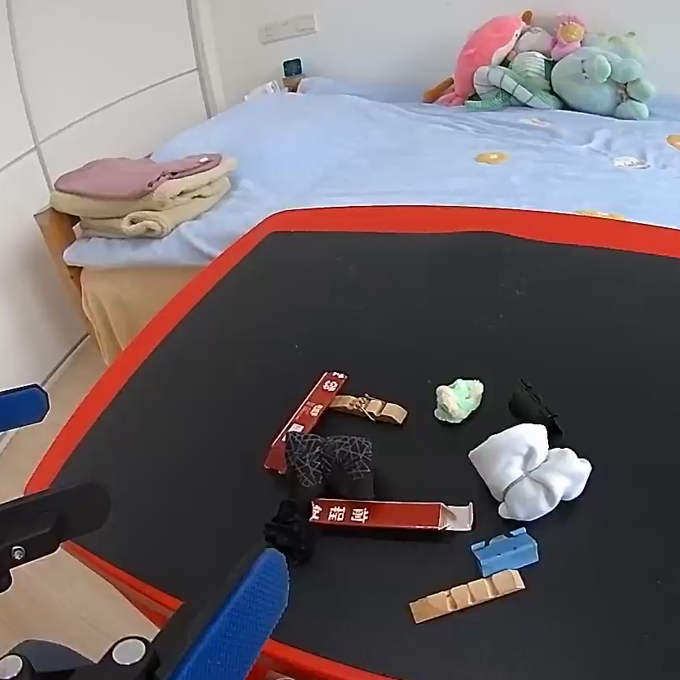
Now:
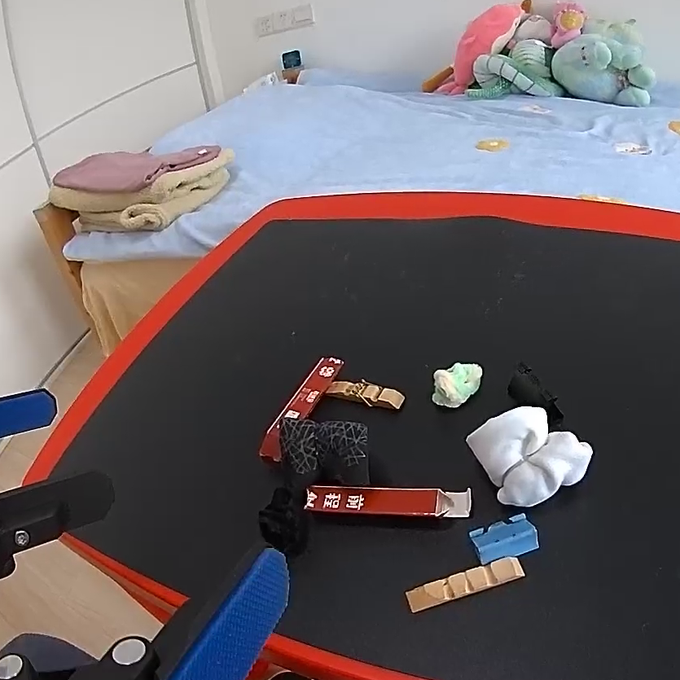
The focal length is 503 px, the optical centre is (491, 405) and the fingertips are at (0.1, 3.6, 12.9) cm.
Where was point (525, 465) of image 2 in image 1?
[525, 481]
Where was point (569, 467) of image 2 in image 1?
[569, 483]
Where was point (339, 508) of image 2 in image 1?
[344, 521]
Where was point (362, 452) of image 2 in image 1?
[367, 466]
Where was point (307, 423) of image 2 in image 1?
[312, 437]
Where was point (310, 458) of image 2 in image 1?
[316, 472]
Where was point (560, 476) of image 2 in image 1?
[560, 492]
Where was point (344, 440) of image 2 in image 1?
[349, 454]
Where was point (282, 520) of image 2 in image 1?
[288, 533]
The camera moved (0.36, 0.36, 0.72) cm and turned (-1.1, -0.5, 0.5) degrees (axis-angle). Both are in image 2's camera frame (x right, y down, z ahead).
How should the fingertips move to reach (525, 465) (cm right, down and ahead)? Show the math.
Match in image 1: (525, 481)
Lens distortion: small
Without the rotation = (525, 481) rotated by (1.1, 0.5, -0.5) degrees = (530, 471)
Shift in y = 471 − 465 = 6 px, too small to triangulate
Estimated depth ≈ 25.9 cm
Right of the camera = (x − centre x) × depth / focal length = (525 − 491) × 25.9 / 503 = 1.8 cm
Down from the camera = (y − centre y) × depth / focal length = (465 − 405) × 25.9 / 503 = 3.1 cm
From the fingertips = (right, down, depth) − fingertips = (1.8, 3.1, 25.9) − (0.1, 3.6, 12.9) = (1.7, -0.5, 13.0) cm
Would closing now pinch that exact spot? no
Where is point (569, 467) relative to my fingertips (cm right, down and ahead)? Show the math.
Match in image 1: (569, 483)
Lens distortion: small
Without the rotation = (569, 483) rotated by (1.1, 0.5, -0.5) degrees = (574, 473)
Shift in y = 473 − 467 = 6 px, too small to triangulate
Estimated depth ≈ 25.7 cm
Right of the camera = (x − centre x) × depth / focal length = (569 − 491) × 25.7 / 503 = 4.0 cm
Down from the camera = (y − centre y) × depth / focal length = (467 − 405) × 25.7 / 503 = 3.2 cm
From the fingertips = (right, down, depth) − fingertips = (4.0, 3.2, 25.7) − (0.1, 3.6, 12.9) = (3.9, -0.4, 12.8) cm
Would closing now pinch that exact spot? no
